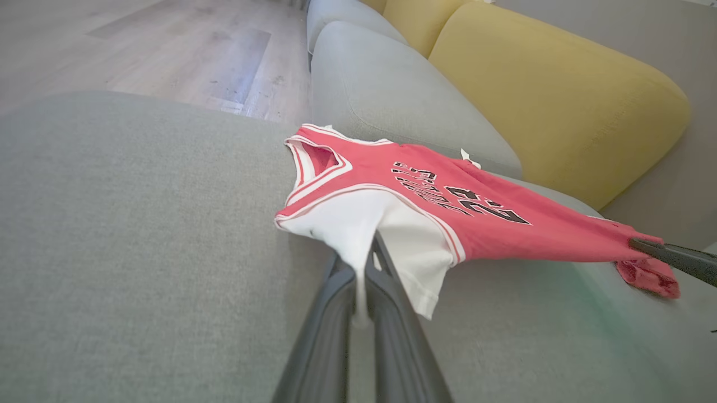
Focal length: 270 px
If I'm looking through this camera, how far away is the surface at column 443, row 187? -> Depth: 35.9 cm.
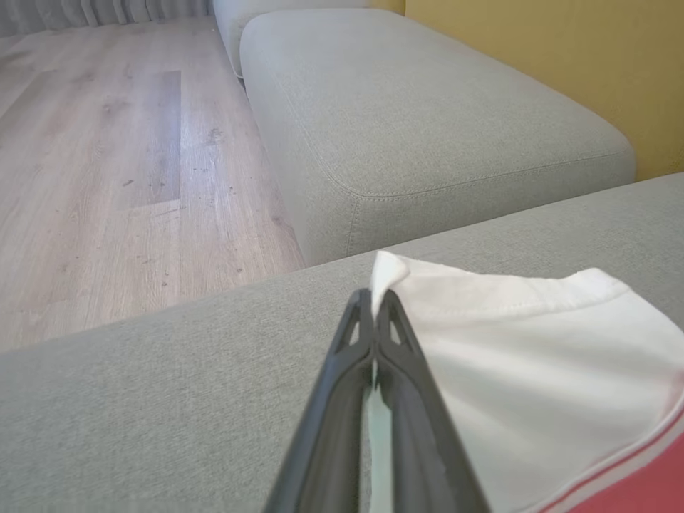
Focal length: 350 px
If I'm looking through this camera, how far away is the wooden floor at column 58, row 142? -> Depth: 130.4 cm.
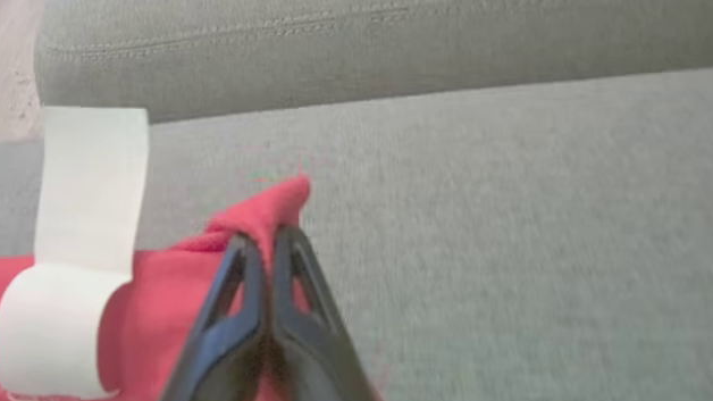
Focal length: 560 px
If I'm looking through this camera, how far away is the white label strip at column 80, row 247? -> Depth: 10.4 cm.
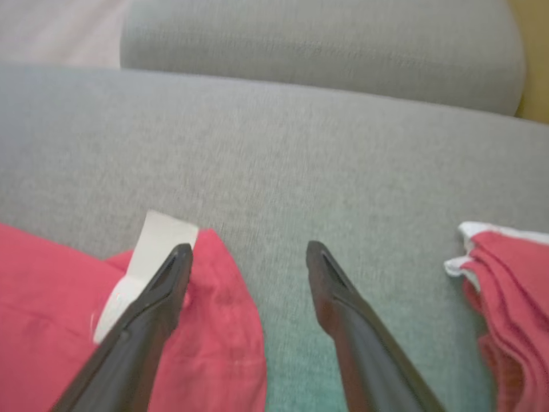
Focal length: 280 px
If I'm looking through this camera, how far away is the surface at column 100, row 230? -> Depth: 15.2 cm.
